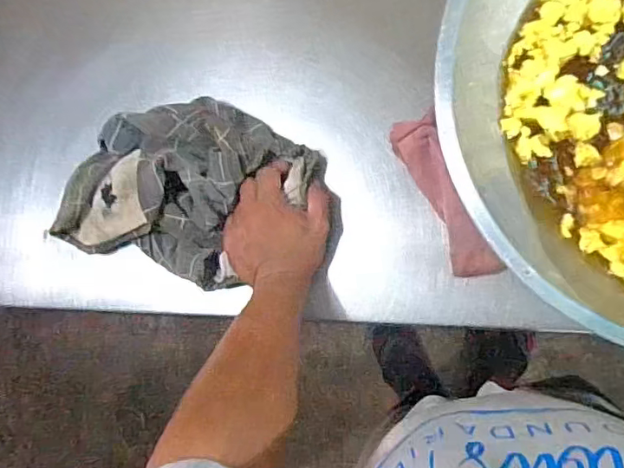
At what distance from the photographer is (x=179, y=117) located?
0.553 metres

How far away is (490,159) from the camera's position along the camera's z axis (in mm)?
487

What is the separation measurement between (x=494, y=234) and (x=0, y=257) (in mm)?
593

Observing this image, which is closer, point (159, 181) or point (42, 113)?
point (159, 181)

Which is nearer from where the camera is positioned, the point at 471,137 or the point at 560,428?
the point at 560,428

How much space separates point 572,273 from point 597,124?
148mm

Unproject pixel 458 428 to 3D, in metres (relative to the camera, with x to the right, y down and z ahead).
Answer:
(0.102, 0.135, 0.359)

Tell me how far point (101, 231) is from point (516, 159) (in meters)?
0.448

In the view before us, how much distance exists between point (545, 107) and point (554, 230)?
123 millimetres

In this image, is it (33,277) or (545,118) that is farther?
(33,277)

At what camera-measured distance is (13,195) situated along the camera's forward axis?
64.3cm

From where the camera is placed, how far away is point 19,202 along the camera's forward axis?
64.2 centimetres

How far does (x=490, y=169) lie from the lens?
48.0 cm

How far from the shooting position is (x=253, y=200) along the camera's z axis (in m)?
0.536

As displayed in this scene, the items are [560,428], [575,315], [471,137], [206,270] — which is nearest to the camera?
[560,428]

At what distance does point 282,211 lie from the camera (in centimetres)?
51.6

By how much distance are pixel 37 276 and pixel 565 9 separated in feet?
2.295

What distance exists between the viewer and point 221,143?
55.1 cm

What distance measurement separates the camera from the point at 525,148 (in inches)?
20.26

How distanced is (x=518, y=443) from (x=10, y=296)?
623 mm

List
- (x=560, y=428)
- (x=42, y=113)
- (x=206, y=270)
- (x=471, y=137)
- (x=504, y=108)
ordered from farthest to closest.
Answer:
(x=42, y=113) → (x=206, y=270) → (x=504, y=108) → (x=471, y=137) → (x=560, y=428)

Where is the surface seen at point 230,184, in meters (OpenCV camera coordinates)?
(-0.087, -0.053, 0.549)

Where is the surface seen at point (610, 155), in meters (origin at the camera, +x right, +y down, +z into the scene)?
(0.288, -0.076, 0.499)
